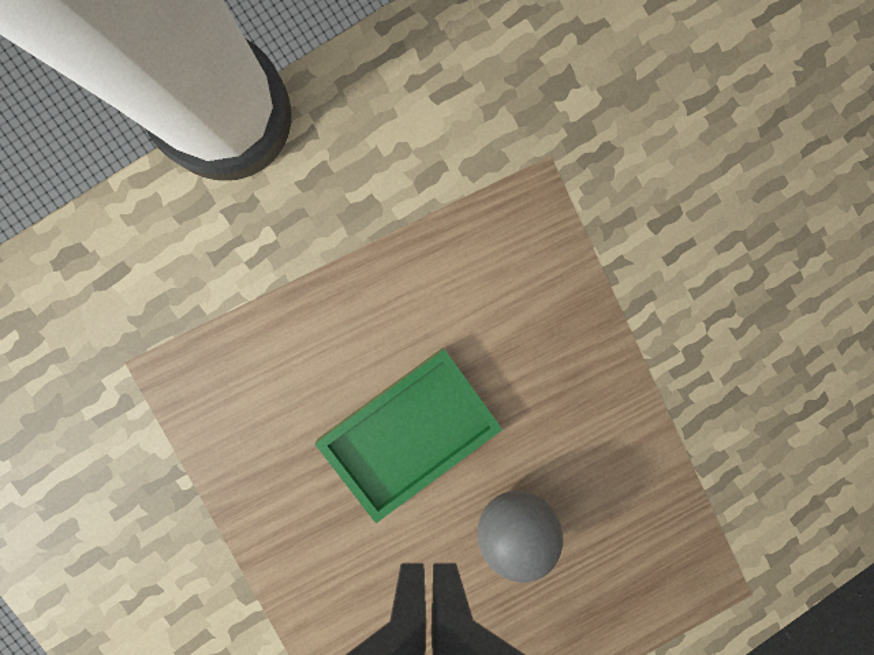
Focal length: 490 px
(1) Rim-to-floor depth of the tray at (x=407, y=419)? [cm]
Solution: 0.8
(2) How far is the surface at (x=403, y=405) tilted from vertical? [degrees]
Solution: 90
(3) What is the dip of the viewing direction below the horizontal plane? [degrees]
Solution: 84
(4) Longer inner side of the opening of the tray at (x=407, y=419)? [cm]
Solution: 9.6
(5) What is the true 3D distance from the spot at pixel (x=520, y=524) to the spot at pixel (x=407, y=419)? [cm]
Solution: 10.0
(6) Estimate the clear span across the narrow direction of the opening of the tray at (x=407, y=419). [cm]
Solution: 5.8
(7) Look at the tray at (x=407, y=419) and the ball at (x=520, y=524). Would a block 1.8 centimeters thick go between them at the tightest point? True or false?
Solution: true
